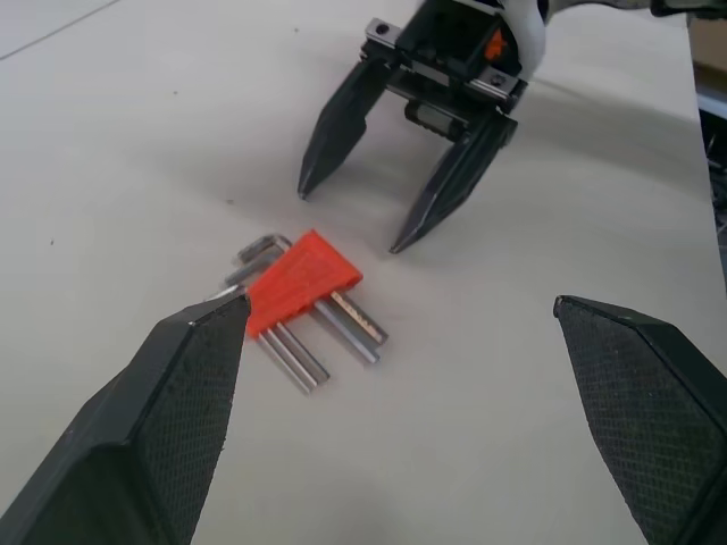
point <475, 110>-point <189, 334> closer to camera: point <189, 334>
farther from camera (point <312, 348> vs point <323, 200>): point <323, 200>
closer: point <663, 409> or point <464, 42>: point <663, 409>
